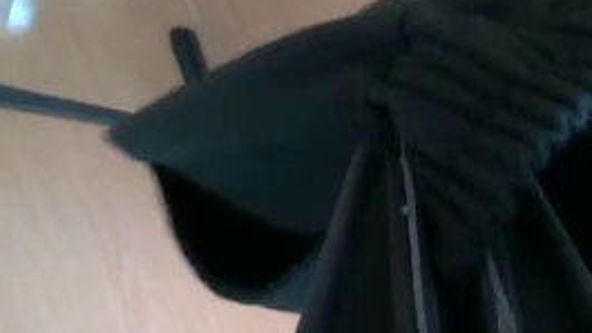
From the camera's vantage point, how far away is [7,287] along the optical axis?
57.73 inches

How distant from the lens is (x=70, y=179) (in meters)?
1.455

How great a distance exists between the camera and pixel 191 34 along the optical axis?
140.8 centimetres

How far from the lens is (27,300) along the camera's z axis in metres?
1.451

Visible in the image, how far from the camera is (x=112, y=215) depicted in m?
1.421

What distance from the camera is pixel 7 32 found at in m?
1.524

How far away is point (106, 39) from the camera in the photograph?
1463mm
